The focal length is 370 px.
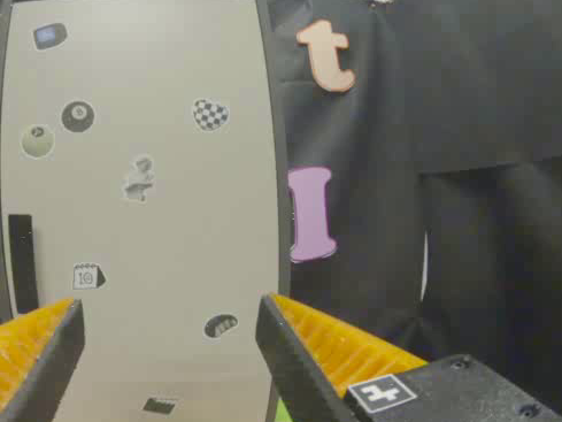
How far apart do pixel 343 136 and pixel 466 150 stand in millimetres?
414

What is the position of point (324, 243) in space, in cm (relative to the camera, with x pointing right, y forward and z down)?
(14.2, 116.7, 11.7)

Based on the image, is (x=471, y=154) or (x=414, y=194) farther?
(x=414, y=194)

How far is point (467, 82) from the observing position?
34.46 inches

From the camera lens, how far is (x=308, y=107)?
111.6 cm

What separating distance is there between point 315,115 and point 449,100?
438mm

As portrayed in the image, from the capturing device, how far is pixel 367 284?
123.6cm

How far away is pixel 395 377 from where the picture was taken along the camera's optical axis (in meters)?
0.09

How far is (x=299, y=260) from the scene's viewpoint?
114.7 cm

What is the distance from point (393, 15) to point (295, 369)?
52.09 inches

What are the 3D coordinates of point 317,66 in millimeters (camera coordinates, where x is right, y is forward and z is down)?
(144, 1107, -515)

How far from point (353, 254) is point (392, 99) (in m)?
0.58

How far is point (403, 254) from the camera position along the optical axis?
1.21 metres

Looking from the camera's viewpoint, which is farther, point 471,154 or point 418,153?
point 418,153

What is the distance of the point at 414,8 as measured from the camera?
0.97 meters

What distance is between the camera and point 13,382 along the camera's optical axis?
7.4 cm

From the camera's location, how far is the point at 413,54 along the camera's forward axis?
1.06 meters

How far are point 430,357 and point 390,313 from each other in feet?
0.85

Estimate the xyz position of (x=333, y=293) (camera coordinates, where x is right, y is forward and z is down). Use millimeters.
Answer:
(190, 1204, 314)

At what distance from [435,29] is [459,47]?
12.4 cm
